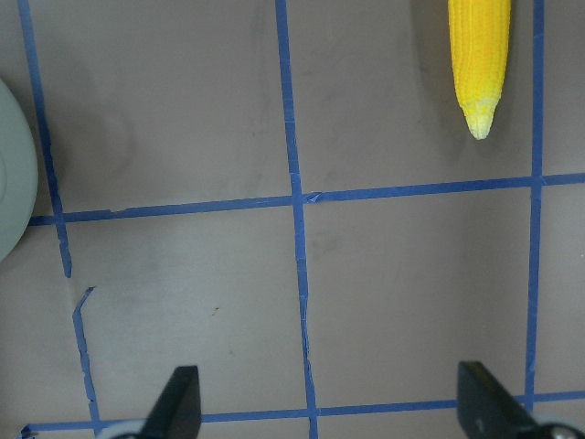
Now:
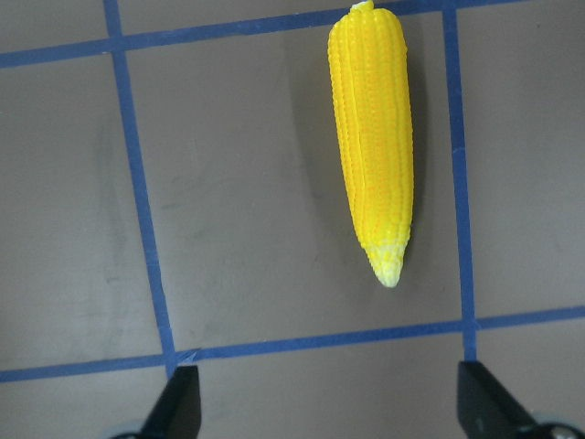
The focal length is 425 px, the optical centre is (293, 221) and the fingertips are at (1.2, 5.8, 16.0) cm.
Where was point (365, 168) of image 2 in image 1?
[474, 34]
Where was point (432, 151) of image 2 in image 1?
[518, 34]
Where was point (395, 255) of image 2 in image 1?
[489, 109]
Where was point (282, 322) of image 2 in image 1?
[388, 173]
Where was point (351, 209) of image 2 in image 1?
[455, 74]
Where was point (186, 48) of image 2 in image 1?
out of view
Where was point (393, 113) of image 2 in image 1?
out of view
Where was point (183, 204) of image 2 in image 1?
[317, 72]
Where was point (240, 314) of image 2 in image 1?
[356, 164]
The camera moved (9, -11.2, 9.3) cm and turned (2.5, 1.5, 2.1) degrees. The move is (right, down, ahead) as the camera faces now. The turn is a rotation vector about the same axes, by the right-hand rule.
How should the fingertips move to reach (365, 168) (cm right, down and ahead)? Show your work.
Match in image 1: (474, 34)
Lens distortion: small
With the camera's turn undone = (474, 34) rotated by (-2.5, -1.5, -2.1) degrees = (451, 51)
Shift in y = 51 − 168 = -117 px
Pixels from centre = 51 − 221 = -170 px
Depth = (focal length × move down − pixels from centre × move ahead) ÷ shift = (425 × (-11.2) − (-170) × 9.3) ÷ (-117) = (-4760 − (-1581)) ÷ (-117) = -3179 ÷ (-117) = 27.2 cm
Right of the camera = (x − centre x) × depth ÷ focal length = (365 − 293) × 27.2 ÷ 425 = 4.6 cm
Down from the camera = (y − centre y) × depth ÷ focal length = (168 − 221) × 27.2 ÷ 425 = -3.4 cm
From the fingertips = (right, down, depth) − fingertips = (4.6, -3.4, 27.2) − (1.2, 5.8, 16.0) = (3.4, -9.2, 11.2) cm
Would closing now pinch that exact spot? no
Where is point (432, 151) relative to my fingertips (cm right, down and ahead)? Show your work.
Match in image 1: (518, 34)
Lens distortion: small
With the camera's turn undone = (518, 34) rotated by (-2.5, -1.5, -2.1) degrees = (494, 50)
Shift in y = 50 − 151 = -101 px
Pixels from centre = 50 − 221 = -171 px
Depth = (focal length × move down − pixels from centre × move ahead) ÷ shift = (425 × (-11.2) − (-171) × 9.3) ÷ (-101) = (-4760 − (-1590.3)) ÷ (-101) = -3169.7 ÷ (-101) = 31.4 cm
Right of the camera = (x − centre x) × depth ÷ focal length = (432 − 293) × 31.4 ÷ 425 = 10.3 cm
Down from the camera = (y − centre y) × depth ÷ focal length = (151 − 221) × 31.4 ÷ 425 = -5.2 cm
From the fingertips = (right, down, depth) − fingertips = (10.3, -5.2, 31.4) − (1.2, 5.8, 16.0) = (9.1, -11.0, 15.4) cm
Would closing now pinch that exact spot? no
